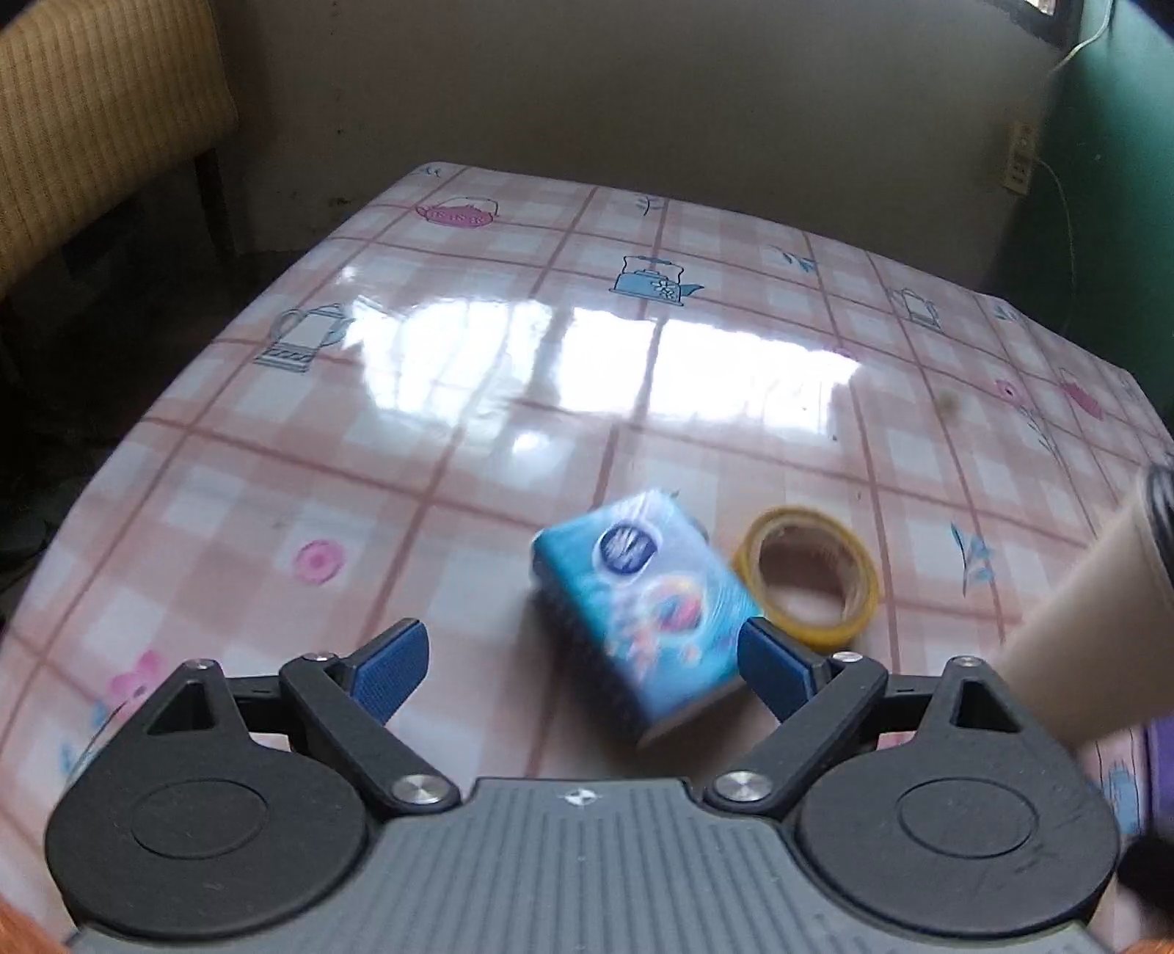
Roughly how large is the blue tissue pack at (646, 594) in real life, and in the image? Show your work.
Actual size ≈ 7.2 cm
Opposite edges: (590, 511), (718, 699)
Apparent size = √((718 - 590)² + (699 - 511)²) = 227 px
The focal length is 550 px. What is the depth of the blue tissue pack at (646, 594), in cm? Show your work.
Depth = focal length · actual size / apparent size = 550 · 7.2 / 227 = 17.4 cm
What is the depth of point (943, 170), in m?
0.76
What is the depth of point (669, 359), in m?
0.28
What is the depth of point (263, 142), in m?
0.79
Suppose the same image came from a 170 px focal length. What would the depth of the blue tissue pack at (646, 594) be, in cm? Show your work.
Depth = focal length · actual size / apparent size = 170 · 7.2 / 227 = 5.4 cm
